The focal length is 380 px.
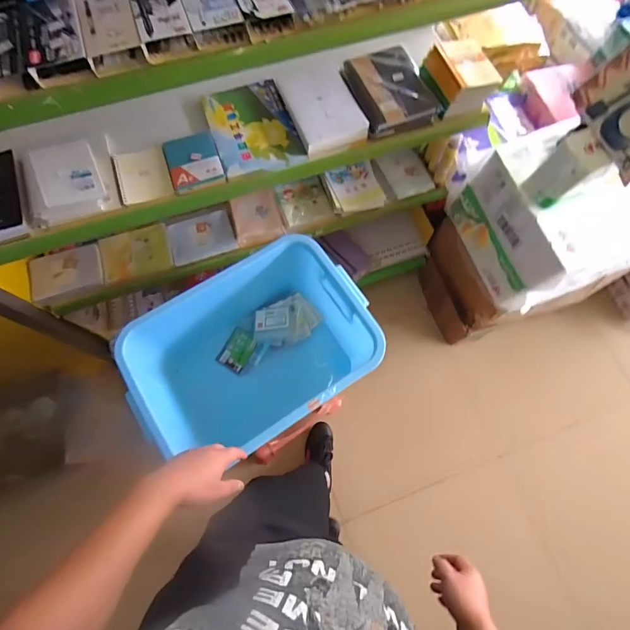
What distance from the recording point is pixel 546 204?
2.830 feet

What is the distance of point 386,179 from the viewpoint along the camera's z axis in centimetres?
118.3

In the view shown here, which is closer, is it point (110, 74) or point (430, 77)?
point (110, 74)

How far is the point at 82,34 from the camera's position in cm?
55.0

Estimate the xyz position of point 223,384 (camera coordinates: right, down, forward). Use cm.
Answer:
(-25.1, 18.9, 102.8)

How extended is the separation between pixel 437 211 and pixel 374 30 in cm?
78.7

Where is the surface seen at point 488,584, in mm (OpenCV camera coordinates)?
(634, 985, 1374)

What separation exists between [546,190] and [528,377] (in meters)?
1.036

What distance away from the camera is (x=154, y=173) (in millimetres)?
832

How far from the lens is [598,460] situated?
1.559 m

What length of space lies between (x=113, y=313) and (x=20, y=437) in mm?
477

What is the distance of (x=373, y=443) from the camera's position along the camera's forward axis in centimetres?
163.4

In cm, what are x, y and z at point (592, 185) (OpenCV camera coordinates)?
(64.5, -30.2, 87.4)

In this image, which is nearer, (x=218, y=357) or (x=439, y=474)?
(x=218, y=357)

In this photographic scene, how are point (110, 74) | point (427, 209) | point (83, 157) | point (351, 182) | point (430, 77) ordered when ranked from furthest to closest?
1. point (427, 209)
2. point (351, 182)
3. point (430, 77)
4. point (83, 157)
5. point (110, 74)

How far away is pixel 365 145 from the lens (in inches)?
34.33

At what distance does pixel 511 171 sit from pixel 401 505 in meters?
1.324

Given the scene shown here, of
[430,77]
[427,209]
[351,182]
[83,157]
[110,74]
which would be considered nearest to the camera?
[110,74]

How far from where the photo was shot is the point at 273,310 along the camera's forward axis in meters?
1.004

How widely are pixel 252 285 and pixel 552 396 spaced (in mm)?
1405

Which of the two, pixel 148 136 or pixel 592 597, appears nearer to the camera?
pixel 148 136

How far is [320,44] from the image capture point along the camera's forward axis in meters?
0.617

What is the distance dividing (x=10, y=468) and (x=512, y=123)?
191.7cm
